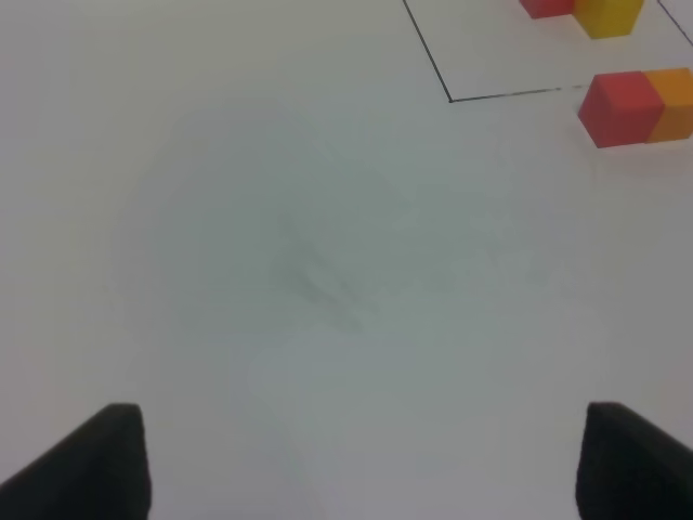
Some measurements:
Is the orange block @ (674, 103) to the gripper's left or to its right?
Right.
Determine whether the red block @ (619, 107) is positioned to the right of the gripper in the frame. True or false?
True.
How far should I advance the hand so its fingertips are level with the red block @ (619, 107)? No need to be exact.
329 mm.
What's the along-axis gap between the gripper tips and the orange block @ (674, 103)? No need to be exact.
324 mm.
